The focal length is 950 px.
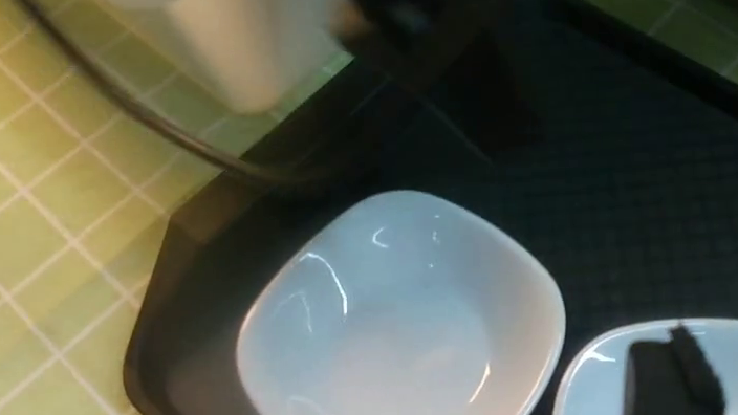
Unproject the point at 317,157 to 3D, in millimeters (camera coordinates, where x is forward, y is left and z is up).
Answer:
(447, 24, 23)

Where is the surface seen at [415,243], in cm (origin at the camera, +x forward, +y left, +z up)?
(41.9, -2.0, -1.6)

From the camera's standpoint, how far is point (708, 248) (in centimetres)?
40.9

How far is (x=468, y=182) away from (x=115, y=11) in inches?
8.97

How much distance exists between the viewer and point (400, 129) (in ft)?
1.53

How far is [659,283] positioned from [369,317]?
12.7 centimetres

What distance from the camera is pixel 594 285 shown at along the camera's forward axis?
0.41 m

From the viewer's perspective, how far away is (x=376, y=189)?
45.3 cm

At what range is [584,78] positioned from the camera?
1.529 ft

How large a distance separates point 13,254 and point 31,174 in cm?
4.4

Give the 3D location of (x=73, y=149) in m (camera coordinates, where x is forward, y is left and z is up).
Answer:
(0.494, 0.146, 0.030)

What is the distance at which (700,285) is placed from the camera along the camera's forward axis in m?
0.40

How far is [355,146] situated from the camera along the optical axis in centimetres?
45.6

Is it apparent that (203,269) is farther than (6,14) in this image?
No

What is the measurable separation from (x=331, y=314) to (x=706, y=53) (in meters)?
0.23

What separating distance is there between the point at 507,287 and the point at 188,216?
0.478ft

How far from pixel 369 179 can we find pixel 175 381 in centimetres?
12.4

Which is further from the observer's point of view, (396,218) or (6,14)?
(6,14)

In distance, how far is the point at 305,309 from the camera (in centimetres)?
40.6

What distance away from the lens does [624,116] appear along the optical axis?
0.45 metres

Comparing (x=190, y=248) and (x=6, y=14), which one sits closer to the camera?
(x=190, y=248)
